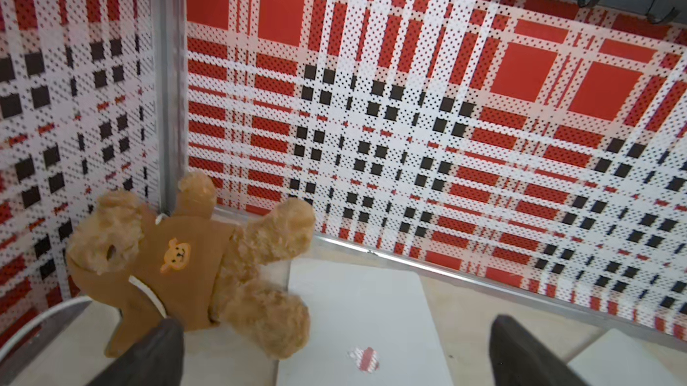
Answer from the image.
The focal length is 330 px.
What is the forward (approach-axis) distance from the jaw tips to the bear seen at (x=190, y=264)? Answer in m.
roughly 0.230 meters
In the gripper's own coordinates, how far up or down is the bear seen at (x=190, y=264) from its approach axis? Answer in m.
0.206 meters down
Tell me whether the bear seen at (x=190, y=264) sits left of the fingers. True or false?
true
